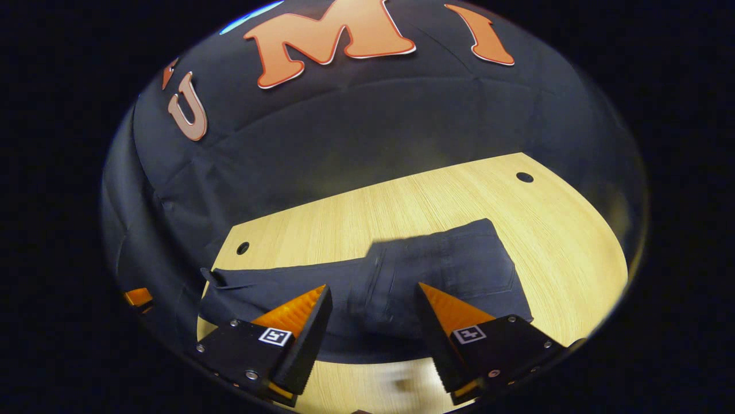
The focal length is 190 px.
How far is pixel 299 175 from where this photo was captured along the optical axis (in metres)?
0.500

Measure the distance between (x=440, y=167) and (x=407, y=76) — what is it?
1.042 ft

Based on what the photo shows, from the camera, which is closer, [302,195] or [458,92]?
[458,92]

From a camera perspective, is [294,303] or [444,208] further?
[444,208]

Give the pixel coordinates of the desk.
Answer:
(402, 200)

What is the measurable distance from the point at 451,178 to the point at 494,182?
13.0 centimetres

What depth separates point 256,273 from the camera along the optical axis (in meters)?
0.364

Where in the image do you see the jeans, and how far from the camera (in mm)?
[436, 269], 267 mm

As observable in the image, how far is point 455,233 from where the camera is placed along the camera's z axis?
308mm

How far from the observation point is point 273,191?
1.747ft

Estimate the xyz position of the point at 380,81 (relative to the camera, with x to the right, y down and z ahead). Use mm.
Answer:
(27, -321, 308)

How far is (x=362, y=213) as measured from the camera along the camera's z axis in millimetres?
476

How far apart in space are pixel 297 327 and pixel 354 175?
47.8 cm

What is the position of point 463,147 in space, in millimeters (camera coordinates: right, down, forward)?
(277, -213, 458)

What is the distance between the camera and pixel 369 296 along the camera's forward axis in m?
0.267

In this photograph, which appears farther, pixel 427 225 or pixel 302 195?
pixel 302 195

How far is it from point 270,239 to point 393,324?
445 mm

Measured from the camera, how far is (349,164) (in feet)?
1.598

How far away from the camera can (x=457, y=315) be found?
86mm
